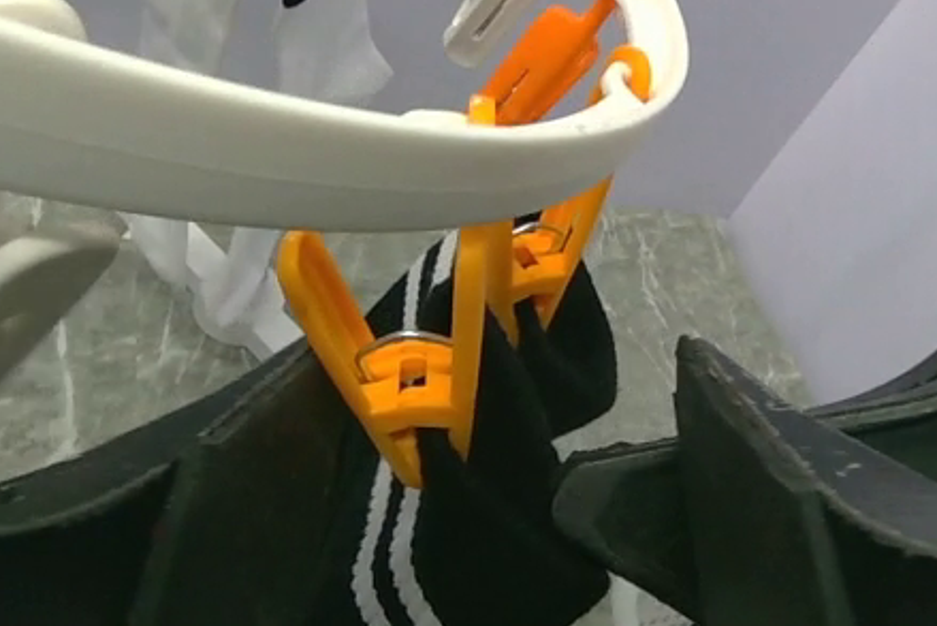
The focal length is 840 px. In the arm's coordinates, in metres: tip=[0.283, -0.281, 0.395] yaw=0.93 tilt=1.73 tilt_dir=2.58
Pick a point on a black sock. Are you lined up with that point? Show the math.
Black sock: at (457, 577)
Spot straight below the gripper: (510, 352)
Error right in the image ≈ 0.008 m (as if seen from straight overhead; perspective puts the point's pixel left of the landing spot)
Error up in the image ≈ -0.023 m
Image right, in the arm's axes = (cos(yaw), sin(yaw)) = (cos(0.93), sin(0.93)) = (0.598, 0.802)
Image up, in the arm's axes = (-sin(yaw), cos(yaw)) = (-0.802, 0.598)
Move = error right * image right + error up * image up = 0.008 * (0.598, 0.802) + (-0.023) * (-0.802, 0.598) = (0.023, -0.007) m
Target = tip + move = (0.283, -0.281) + (0.023, -0.007) = (0.306, -0.288) m
Distance to move = sqrt(0.023^2 + (-0.007)^2) = 0.024 m
Lined up (within 0.02 m)? 0.024 >= 0.02, so no
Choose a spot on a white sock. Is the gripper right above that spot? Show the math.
White sock: at (329, 60)
Spot straight below the gripper: (510, 352)
Error right in the image ≈ -0.054 m
Error up in the image ≈ 0.245 m
Image right, in the arm's axes = (cos(yaw), sin(yaw)) = (cos(0.93), sin(0.93)) = (0.598, 0.802)
Image up, in the arm's axes = (-sin(yaw), cos(yaw)) = (-0.802, 0.598)
Move = error right * image right + error up * image up = -0.054 * (0.598, 0.802) + 0.245 * (-0.802, 0.598) = (-0.229, 0.103) m
Target = tip + move = (0.283, -0.281) + (-0.229, 0.103) = (0.054, -0.178) m
Distance to move = sqrt((-0.229)^2 + 0.103^2) = 0.251 m
Lined up (within 0.02 m)? 0.251 >= 0.02, so no
